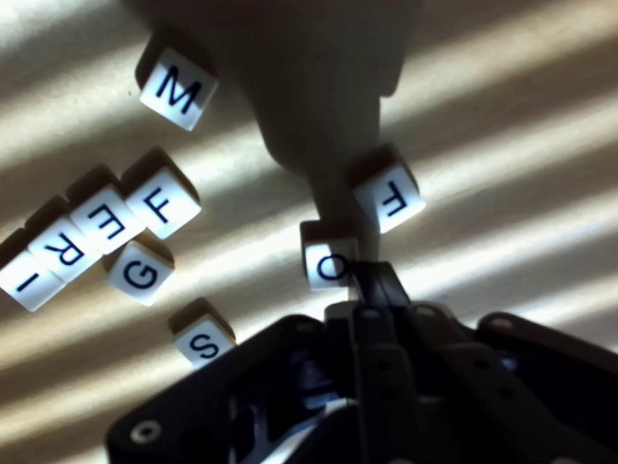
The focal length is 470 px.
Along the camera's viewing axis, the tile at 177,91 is 144mm out.
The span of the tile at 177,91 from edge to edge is 19mm.
